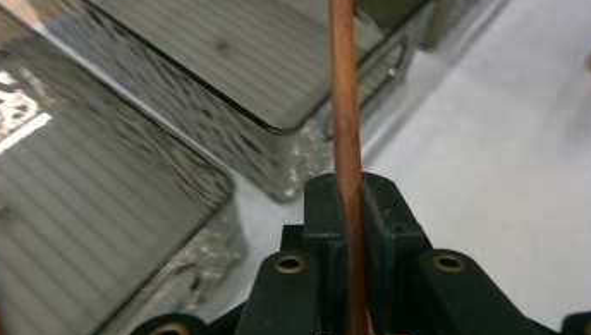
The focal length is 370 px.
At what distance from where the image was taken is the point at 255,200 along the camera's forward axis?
23.4 centimetres

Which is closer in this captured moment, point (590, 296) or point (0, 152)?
point (590, 296)

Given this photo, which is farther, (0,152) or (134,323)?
(0,152)

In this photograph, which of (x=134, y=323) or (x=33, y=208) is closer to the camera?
(x=134, y=323)

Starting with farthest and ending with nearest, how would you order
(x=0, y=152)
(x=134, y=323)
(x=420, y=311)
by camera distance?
(x=0, y=152)
(x=134, y=323)
(x=420, y=311)

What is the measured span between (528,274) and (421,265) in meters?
0.188

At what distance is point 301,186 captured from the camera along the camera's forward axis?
9.03 inches

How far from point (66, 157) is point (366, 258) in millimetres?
230

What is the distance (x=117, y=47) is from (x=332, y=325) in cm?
21.6

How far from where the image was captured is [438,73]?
0.295 m

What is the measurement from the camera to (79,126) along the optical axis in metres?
0.259

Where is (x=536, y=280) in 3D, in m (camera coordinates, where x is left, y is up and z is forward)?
(-0.142, -0.067, 0.208)

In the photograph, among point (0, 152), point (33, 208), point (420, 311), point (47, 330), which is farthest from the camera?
point (0, 152)

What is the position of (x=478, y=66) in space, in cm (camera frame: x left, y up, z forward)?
(-15.0, 8.3, 30.0)

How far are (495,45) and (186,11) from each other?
0.265m

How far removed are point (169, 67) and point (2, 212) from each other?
0.135 meters

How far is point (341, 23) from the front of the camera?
0.112 m

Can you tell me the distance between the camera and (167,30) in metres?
0.310

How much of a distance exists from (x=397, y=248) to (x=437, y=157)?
0.647ft

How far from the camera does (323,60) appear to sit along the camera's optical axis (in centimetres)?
29.7

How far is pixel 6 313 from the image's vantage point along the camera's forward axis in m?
0.197

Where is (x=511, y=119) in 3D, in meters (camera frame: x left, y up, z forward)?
(-0.162, 0.036, 0.271)

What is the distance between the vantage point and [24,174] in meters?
0.239
